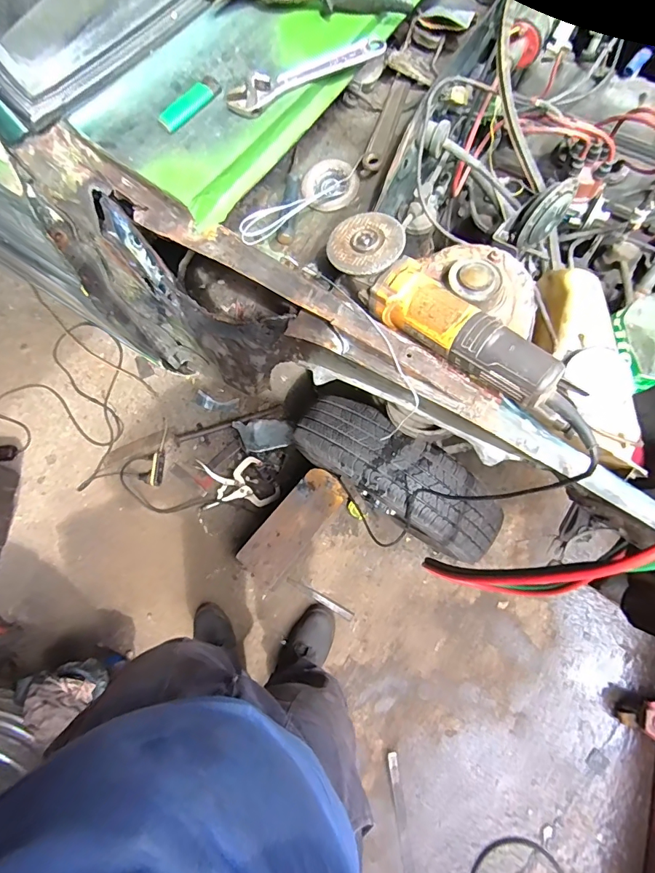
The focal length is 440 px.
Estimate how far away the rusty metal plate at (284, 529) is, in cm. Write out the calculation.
Edges: (335, 478), (251, 576)
Real size parallel to the image plane ≈ 33.6 cm
Apparent size = √((335 - 251)² + (576 - 478)²) = 129 px
Depth = focal length × real size / apparent size = 440 × 33.6 / 129 = 114.6 cm
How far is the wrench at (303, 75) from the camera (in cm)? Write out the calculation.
Edges: (229, 109), (376, 38)
Real size parallel to the image plane ≈ 19.2 cm
Apparent size = √((376 - 229)² + (109 - 38)²) = 163 px
Depth = focal length × real size / apparent size = 440 × 19.2 / 163 = 51.8 cm
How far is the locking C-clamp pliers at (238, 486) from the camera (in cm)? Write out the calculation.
Edges: (203, 506), (276, 500)
Real size parallel to the image plane ≈ 23.3 cm
Apparent size = √((276 - 203)² + (506 - 500)²) = 73 px
Depth = focal length × real size / apparent size = 440 × 23.3 / 73 = 140.4 cm
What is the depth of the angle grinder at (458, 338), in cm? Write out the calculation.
Edges: (340, 222), (589, 435)
Real size parallel to the image plane ≈ 34.5 cm
Apparent size = √((589 - 340)² + (435 - 222)²) = 328 px
Depth = focal length × real size / apparent size = 440 × 34.5 / 328 = 46.3 cm
